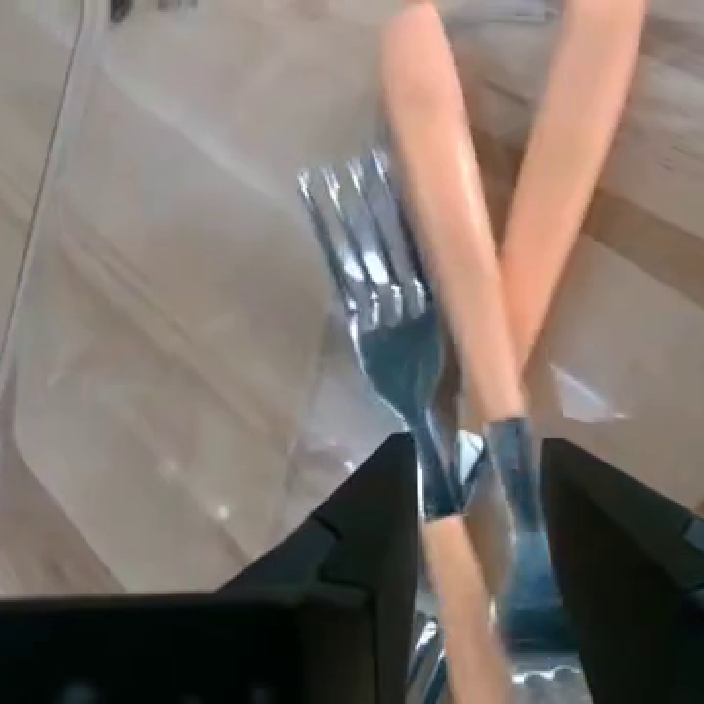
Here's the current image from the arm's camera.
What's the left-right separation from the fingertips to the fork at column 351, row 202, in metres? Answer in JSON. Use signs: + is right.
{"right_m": -0.033}
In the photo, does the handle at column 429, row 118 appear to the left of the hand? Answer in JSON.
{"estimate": true}
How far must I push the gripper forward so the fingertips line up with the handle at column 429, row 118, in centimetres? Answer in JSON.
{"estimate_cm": 5.5}
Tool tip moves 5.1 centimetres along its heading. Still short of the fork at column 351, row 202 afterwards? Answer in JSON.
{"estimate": true}
